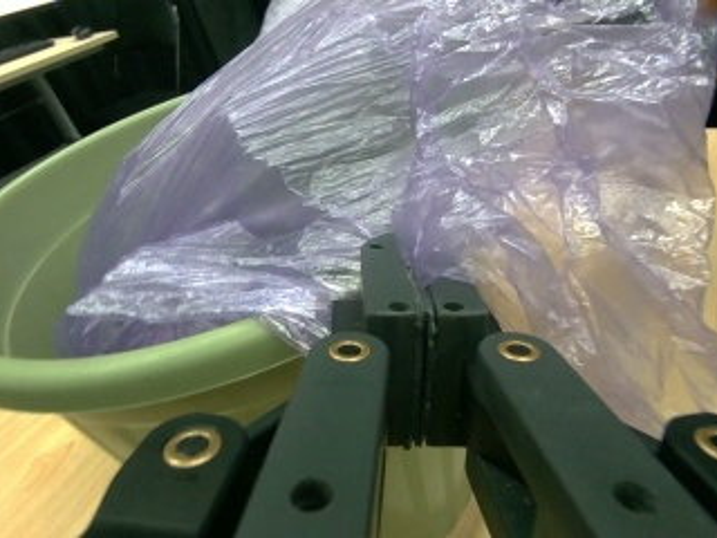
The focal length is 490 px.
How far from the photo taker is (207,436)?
61 millimetres

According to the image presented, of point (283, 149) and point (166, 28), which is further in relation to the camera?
point (166, 28)

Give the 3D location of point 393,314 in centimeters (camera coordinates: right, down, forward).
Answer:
(0.6, 0.8, 8.2)

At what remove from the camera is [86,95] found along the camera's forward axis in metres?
2.034

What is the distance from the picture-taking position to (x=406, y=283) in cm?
9.2

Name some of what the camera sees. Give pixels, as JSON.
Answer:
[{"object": "bag", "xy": [516, 169]}]

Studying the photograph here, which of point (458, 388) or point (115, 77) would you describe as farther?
point (115, 77)

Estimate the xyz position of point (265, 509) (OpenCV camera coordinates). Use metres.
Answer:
(-0.009, 0.024, 0.049)

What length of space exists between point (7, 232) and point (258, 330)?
0.531ft

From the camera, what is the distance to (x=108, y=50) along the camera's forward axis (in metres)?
2.041

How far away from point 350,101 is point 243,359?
0.285ft

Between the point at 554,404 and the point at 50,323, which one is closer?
the point at 554,404

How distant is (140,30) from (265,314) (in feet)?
7.413

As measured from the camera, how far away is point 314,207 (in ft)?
0.466

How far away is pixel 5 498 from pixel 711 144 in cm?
66.8

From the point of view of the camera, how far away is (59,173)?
0.742 ft

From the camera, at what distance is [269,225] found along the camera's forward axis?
14.6 cm

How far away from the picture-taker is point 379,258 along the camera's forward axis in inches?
4.01
